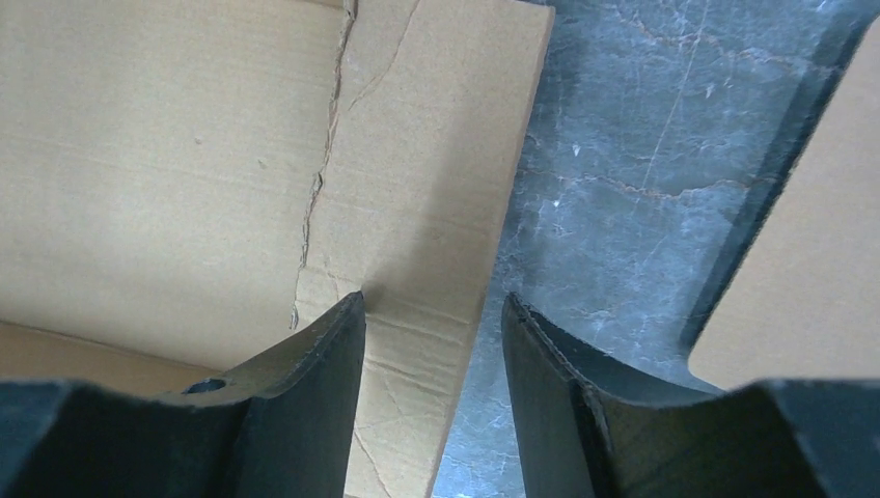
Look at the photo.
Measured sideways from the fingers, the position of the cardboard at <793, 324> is 160 mm right.
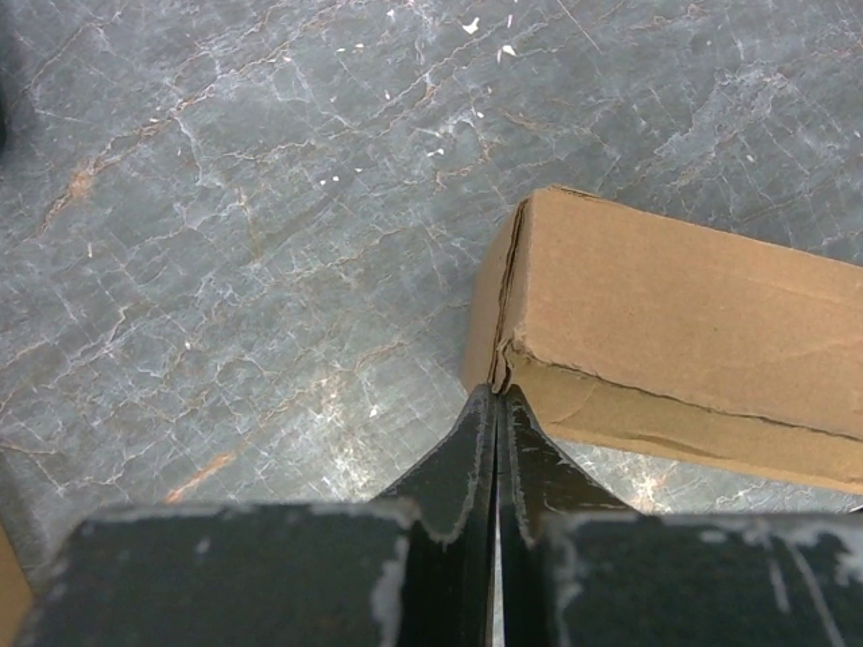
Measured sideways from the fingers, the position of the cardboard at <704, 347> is 50 mm right.
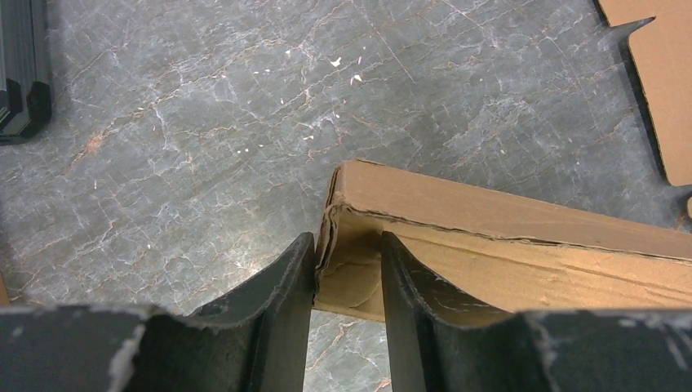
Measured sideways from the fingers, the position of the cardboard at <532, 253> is 87 mm right.
